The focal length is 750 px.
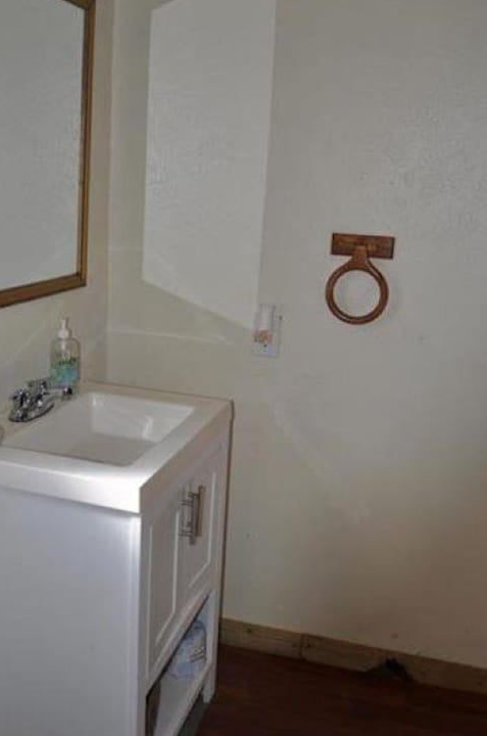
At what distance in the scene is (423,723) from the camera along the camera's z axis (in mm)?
2175

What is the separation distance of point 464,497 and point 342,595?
1.61 feet

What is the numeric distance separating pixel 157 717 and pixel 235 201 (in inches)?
54.8

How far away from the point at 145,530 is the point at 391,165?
3.91ft

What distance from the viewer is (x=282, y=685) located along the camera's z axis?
2293 mm

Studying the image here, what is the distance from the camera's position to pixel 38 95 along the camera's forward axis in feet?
5.96

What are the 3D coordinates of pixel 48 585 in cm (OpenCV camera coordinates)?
(-41, 45, 157)

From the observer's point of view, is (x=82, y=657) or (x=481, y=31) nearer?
(x=82, y=657)

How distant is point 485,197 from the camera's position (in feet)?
6.61

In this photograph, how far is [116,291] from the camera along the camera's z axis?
232cm

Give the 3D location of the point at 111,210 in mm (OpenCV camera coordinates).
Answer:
(-399, -478, 2267)

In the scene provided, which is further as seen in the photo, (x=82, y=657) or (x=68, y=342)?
(x=68, y=342)

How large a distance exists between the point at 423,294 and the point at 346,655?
3.76 feet

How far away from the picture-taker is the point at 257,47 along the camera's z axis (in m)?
2.07

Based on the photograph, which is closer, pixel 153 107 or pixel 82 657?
pixel 82 657

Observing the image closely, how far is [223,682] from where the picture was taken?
2.29 metres

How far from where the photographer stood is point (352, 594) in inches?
92.2

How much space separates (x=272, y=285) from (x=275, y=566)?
0.88 m

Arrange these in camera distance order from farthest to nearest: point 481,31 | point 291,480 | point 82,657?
point 291,480 > point 481,31 > point 82,657

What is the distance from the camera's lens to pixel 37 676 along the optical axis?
64.2 inches

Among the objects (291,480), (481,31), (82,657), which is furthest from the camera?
(291,480)

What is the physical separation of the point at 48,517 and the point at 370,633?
1.25m

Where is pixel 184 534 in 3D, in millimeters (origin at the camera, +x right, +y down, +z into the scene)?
(-140, 391, 1784)
